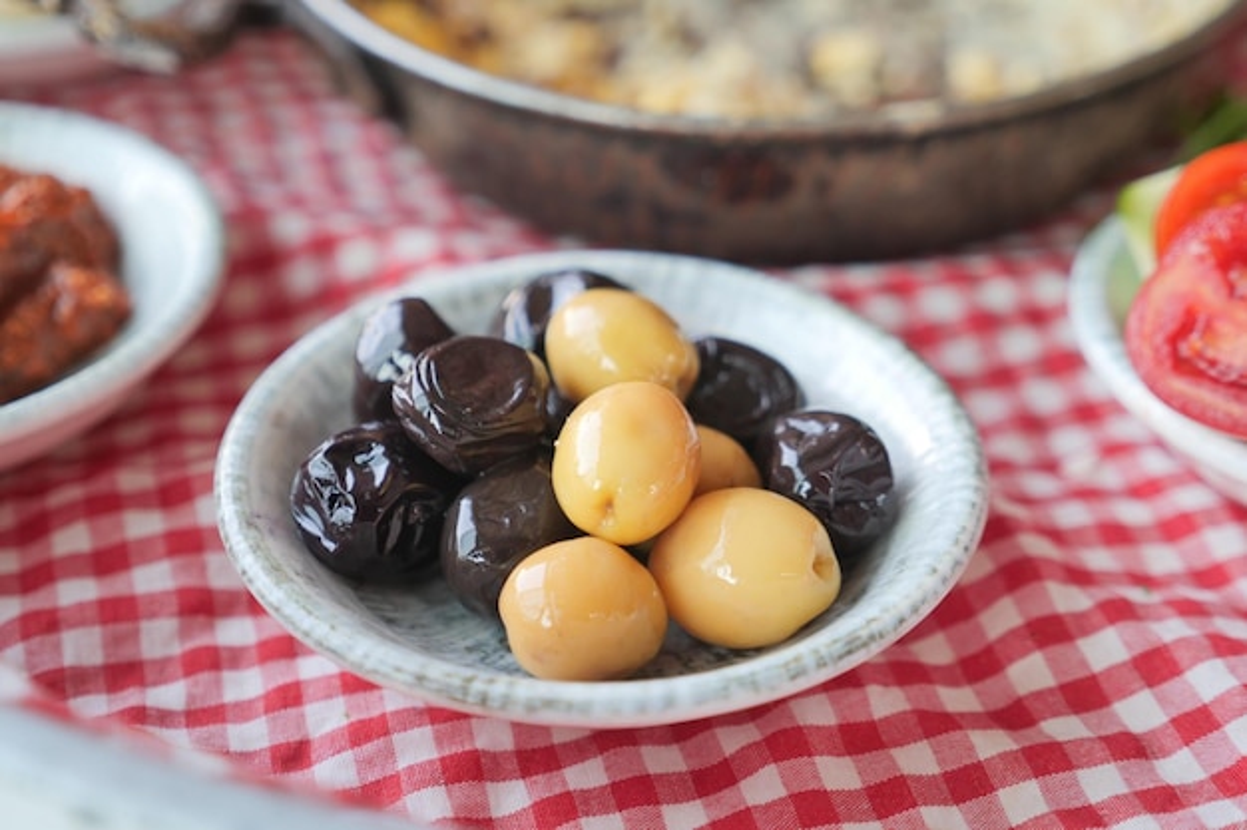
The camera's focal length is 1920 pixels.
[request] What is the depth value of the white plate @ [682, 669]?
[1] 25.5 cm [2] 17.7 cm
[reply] 1
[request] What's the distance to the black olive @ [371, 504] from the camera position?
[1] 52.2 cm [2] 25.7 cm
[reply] 2
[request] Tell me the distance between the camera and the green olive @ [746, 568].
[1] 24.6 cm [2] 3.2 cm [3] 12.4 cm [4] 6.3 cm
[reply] 1
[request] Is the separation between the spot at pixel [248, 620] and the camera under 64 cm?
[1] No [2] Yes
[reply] 2
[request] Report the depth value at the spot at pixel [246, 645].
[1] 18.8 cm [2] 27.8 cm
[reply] 2
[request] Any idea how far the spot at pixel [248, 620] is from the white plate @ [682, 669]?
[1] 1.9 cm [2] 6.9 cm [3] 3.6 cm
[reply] 2
